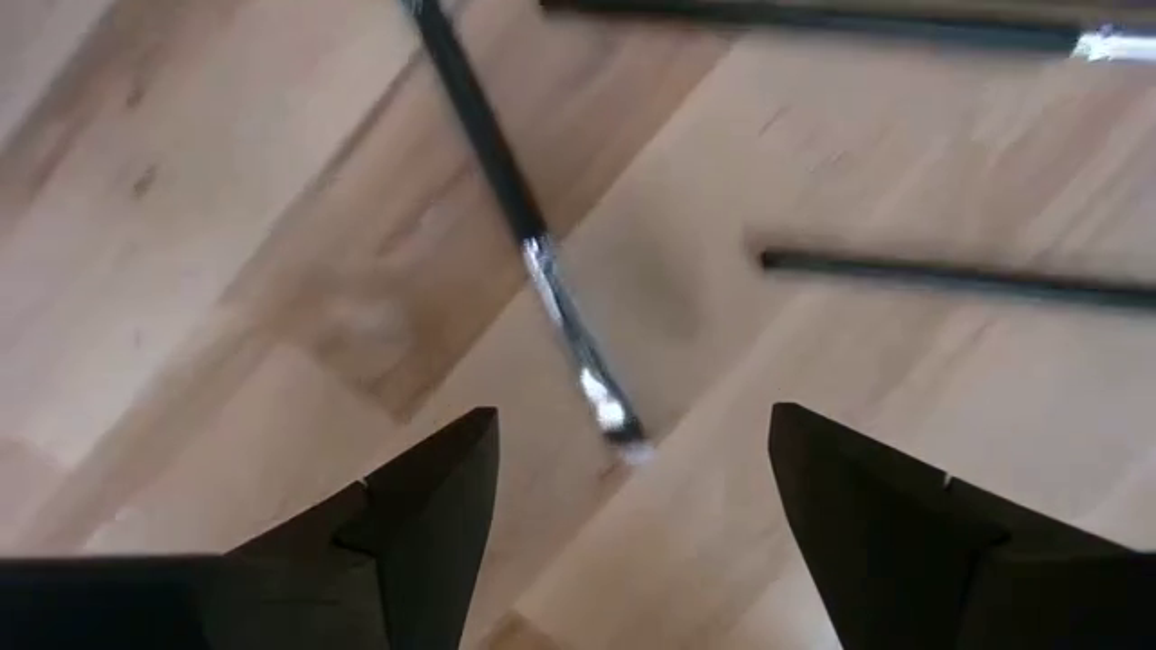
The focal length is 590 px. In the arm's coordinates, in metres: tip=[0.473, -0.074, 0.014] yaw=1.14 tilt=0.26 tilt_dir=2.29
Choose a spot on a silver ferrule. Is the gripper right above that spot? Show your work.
Silver ferrule: at (607, 399)
Going straight down, the gripper lands at: (631, 402)
Error right in the picture ≈ -0.005 m
Error up in the picture ≈ 0.001 m
Picture right, in the arm's axes = (cos(yaw), sin(yaw)) = (cos(1.14), sin(1.14)) = (0.418, 0.909)
Picture up, in the arm's axes = (-sin(yaw), cos(yaw)) = (-0.909, 0.418)
Move = error right × picture right + error up × picture up = -0.005 × (0.418, 0.909) + 0.001 × (-0.909, 0.418) = (-0.003, -0.004) m
Target = tip + move = (0.473, -0.074) + (-0.003, -0.004) = (0.470, -0.078) m
Length of the move = √((-0.003)² + (-0.004)²) = 0.005 m
Lined up (within 0.02 m)? 0.005 < 0.02, so yes
